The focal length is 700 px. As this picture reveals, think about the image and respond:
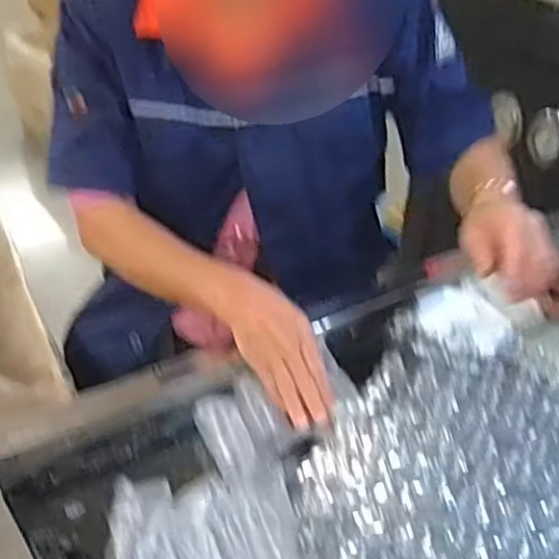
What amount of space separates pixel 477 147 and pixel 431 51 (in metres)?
0.12

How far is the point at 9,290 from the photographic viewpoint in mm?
1046

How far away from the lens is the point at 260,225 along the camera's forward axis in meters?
0.86

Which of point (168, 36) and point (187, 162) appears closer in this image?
point (168, 36)

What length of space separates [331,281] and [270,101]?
0.23m

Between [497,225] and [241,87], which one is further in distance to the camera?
[241,87]

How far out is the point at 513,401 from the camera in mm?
626

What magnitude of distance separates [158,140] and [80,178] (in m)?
0.11

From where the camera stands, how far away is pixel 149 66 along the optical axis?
820 millimetres

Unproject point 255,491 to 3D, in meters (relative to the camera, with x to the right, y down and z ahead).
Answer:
(-0.021, 0.191, 0.610)

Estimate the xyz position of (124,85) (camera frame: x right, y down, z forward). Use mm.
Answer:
(-168, -206, 804)

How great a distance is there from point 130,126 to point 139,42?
89 mm

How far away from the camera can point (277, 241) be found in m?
0.86

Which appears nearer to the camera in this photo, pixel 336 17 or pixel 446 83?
pixel 336 17

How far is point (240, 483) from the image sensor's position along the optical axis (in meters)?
0.62

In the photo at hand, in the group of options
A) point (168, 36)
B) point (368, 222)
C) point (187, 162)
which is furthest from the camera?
point (368, 222)

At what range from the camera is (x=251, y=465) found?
24.88 inches

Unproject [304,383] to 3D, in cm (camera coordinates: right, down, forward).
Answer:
(2.5, 10.5, 68.9)

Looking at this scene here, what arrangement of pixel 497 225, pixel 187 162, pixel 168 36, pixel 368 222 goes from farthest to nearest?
pixel 368 222 → pixel 187 162 → pixel 168 36 → pixel 497 225

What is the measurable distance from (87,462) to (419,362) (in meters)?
0.34

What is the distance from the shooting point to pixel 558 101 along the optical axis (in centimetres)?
122.4

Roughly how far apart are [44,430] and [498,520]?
0.41m

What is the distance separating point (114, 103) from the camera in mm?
810
